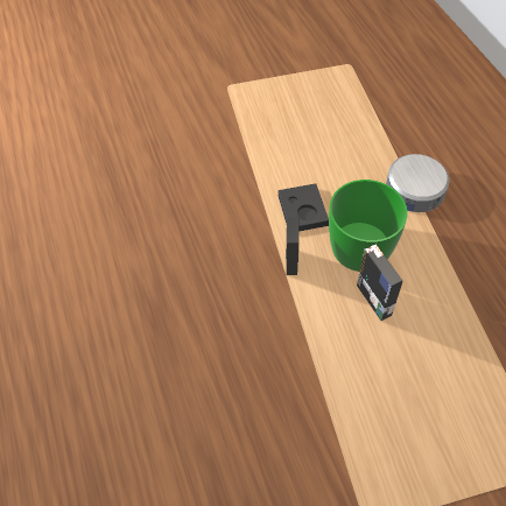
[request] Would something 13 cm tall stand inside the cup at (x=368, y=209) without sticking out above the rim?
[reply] no
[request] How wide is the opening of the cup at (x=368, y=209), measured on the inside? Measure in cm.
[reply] 9
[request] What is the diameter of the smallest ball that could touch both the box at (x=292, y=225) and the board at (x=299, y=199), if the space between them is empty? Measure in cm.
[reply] 3
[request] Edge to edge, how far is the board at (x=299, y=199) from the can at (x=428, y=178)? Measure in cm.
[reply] 10
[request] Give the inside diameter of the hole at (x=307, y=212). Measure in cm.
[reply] 3
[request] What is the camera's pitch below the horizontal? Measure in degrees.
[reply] 57
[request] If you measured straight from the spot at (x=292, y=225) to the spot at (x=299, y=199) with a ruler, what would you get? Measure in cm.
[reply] 11
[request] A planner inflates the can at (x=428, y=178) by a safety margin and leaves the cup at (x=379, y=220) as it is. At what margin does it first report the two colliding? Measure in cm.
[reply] 4
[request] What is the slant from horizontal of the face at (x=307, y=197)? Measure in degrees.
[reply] 0
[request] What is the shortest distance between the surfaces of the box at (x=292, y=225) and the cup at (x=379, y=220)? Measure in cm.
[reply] 4
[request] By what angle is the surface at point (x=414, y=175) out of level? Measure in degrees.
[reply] 0
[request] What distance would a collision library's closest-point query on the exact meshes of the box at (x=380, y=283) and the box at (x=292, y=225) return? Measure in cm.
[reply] 8
